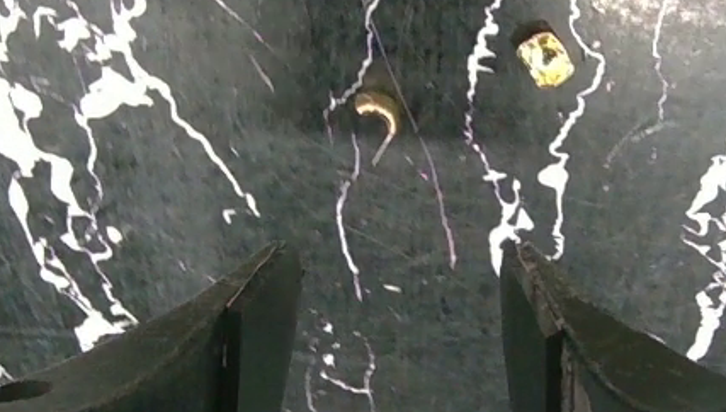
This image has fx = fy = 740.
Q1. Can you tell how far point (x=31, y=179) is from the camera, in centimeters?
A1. About 20.9 centimetres from the camera.

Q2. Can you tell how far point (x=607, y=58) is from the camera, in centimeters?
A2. About 16.4 centimetres from the camera.

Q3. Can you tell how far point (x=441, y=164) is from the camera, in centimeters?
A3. About 18.7 centimetres from the camera.

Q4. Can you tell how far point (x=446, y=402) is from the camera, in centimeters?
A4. About 23.7 centimetres from the camera.

